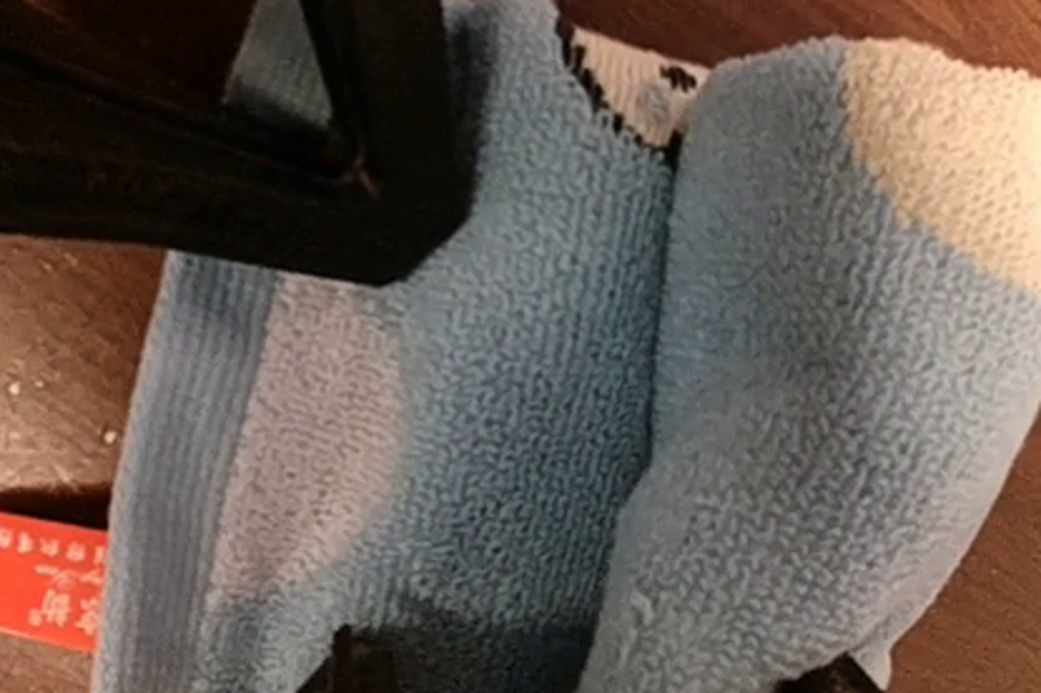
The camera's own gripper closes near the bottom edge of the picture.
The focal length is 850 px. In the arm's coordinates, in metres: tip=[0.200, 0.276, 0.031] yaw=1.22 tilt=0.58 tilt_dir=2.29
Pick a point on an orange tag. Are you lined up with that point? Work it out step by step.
Orange tag: at (11, 573)
Where the gripper would land: (585, 679)
Offset right in the picture ≈ -0.074 m
Offset up in the picture ≈ 0.009 m
Picture right, in the arm's axes = (cos(yaw), sin(yaw)) = (cos(1.22), sin(1.22)) = (0.344, 0.939)
Picture up, in the arm's axes = (-sin(yaw), cos(yaw)) = (-0.939, 0.344)
Move = offset right · picture right + offset up · picture up = -0.074 · (0.344, 0.939) + 0.009 · (-0.939, 0.344) = (-0.034, -0.066) m
New position = tip + move = (0.200, 0.276) + (-0.034, -0.066) = (0.166, 0.210) m
Length of the move = √((-0.034)² + (-0.066)²) = 0.074 m
Lined up (within 0.02 m)? 0.074 ≥ 0.02, so no
